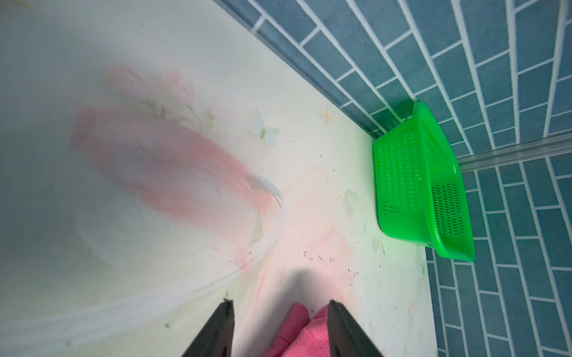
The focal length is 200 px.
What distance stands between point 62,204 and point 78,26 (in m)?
0.12

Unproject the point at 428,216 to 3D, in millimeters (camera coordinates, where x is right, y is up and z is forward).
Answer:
(228, -37, 305)

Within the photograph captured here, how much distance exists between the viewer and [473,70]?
318mm

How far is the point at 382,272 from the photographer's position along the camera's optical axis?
1.239 feet

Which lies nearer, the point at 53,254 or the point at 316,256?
the point at 53,254

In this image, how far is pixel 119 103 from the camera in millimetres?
149

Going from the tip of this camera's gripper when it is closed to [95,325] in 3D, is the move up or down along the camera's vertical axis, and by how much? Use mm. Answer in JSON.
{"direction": "down", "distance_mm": 27}

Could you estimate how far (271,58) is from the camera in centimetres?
26.7

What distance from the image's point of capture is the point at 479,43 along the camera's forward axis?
0.28 metres

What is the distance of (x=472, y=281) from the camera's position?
0.53 metres

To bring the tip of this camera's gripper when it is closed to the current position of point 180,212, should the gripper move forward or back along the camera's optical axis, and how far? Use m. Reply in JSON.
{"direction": "forward", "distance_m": 0.068}

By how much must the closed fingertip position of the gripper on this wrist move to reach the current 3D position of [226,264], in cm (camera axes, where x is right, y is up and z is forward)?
(-4.8, -1.2, 8.6)

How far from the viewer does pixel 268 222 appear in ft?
0.72

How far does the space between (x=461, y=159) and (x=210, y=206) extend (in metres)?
0.72

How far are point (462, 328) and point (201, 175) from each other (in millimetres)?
735

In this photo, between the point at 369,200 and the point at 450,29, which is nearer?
the point at 450,29

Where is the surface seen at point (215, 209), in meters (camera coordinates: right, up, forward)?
(-0.058, -0.017, 0.183)

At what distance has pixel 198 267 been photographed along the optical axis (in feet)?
0.54

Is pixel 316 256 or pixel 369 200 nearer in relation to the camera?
pixel 316 256

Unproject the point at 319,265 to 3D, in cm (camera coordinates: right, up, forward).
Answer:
(5.2, -9.3, 26.2)

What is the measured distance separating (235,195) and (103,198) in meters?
0.10

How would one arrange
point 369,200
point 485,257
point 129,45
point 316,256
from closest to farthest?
point 129,45, point 316,256, point 369,200, point 485,257

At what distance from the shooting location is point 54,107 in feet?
0.41

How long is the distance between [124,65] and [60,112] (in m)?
0.06

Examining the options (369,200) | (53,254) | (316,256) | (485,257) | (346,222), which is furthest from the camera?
(485,257)

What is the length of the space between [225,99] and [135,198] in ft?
0.41

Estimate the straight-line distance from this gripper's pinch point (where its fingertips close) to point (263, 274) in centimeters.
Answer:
11.4
